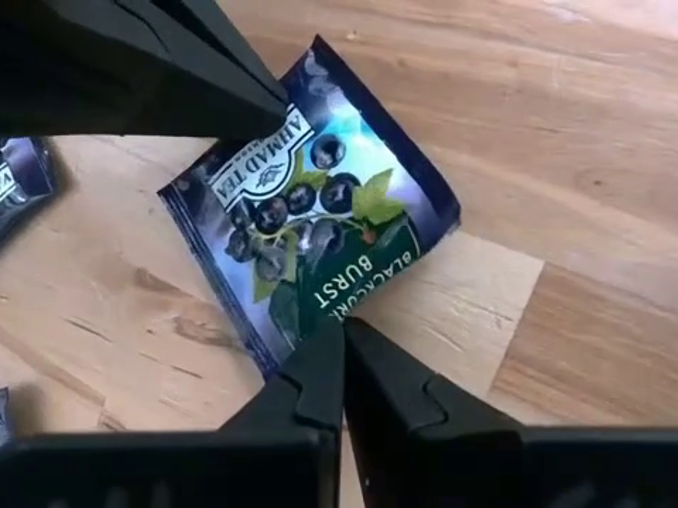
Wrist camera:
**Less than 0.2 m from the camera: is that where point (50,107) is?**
Yep.

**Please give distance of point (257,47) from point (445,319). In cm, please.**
~9.0 cm

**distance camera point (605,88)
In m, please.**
Looks like 0.105 m.

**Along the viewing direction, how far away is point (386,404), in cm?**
About 6.8 cm.

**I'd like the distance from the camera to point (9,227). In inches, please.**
5.7 in.

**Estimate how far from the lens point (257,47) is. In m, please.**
Point (257,47) sits about 0.128 m away.

